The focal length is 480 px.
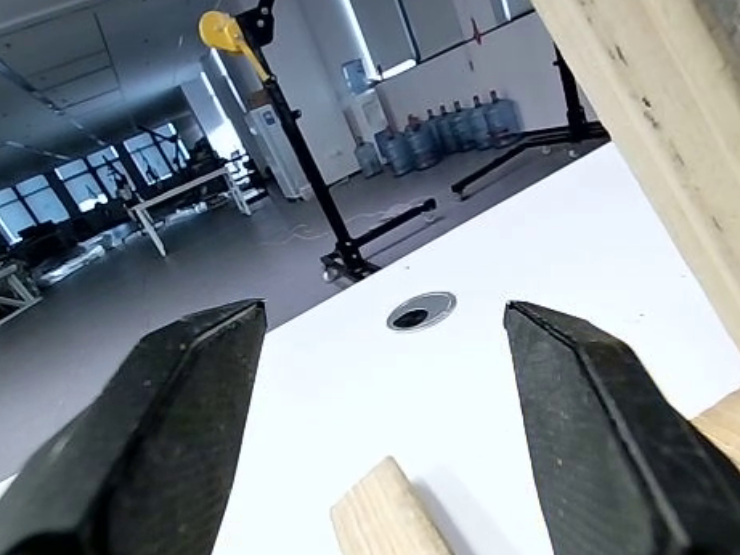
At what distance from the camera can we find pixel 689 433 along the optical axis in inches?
2.21

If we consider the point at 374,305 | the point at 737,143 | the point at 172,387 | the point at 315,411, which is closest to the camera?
the point at 172,387

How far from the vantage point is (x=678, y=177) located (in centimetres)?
10.4

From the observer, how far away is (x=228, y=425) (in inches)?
3.17

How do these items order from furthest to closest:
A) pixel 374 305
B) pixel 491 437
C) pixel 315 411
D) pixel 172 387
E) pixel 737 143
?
1. pixel 374 305
2. pixel 315 411
3. pixel 491 437
4. pixel 737 143
5. pixel 172 387

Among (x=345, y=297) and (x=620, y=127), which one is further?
(x=345, y=297)

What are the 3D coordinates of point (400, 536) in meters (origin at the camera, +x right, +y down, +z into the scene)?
(0.012, 0.096, 0.181)

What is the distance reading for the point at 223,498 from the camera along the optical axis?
7.9 cm

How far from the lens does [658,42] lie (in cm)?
8.8

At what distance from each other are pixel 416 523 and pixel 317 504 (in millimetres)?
80

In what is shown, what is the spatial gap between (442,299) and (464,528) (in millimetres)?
212

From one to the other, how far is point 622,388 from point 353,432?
24.1 centimetres

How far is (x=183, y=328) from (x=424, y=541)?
13.9 cm

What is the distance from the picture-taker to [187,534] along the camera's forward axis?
67 mm

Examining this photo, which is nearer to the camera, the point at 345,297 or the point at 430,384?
the point at 430,384

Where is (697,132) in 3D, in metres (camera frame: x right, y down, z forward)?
(0.065, -0.029, 0.094)

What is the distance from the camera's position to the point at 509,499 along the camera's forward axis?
0.664 ft

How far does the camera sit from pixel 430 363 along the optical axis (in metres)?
0.32

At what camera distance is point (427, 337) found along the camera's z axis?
1.140 ft

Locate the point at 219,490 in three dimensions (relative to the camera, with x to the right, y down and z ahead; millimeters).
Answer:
(-23, 33, 76)

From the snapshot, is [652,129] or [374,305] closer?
[652,129]

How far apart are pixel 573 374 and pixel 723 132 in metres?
0.06

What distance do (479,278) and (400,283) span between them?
0.08 metres
